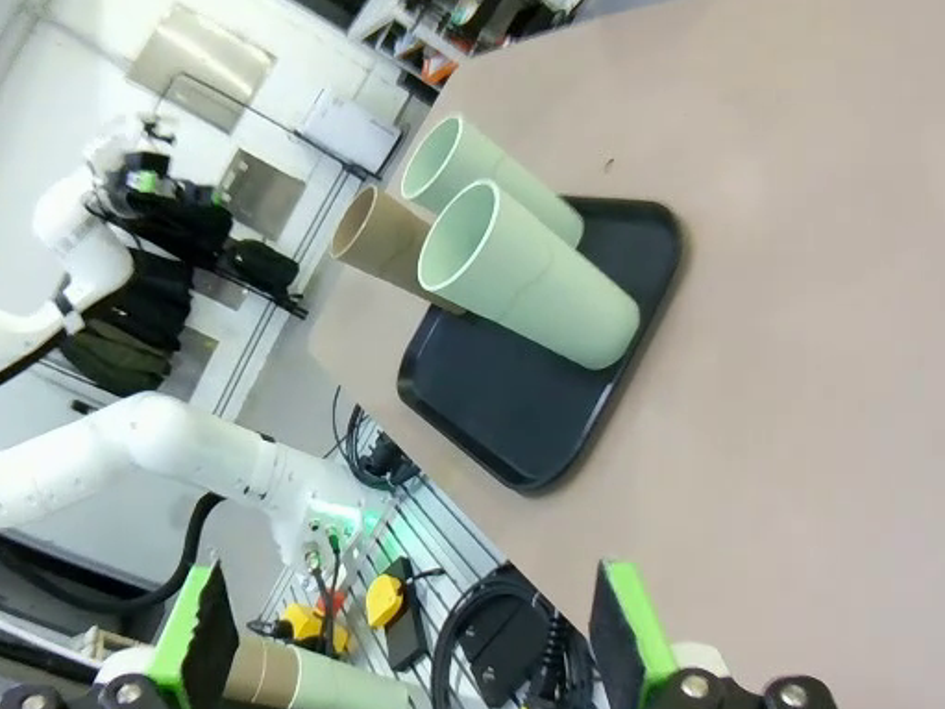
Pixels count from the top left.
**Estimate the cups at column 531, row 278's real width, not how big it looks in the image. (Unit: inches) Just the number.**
2.9

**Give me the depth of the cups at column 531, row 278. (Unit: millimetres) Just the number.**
437

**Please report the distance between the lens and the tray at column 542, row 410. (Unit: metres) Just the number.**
0.556

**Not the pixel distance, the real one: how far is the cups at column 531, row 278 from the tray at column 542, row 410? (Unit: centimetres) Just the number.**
15.3

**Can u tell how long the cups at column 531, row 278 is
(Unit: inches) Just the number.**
6.9

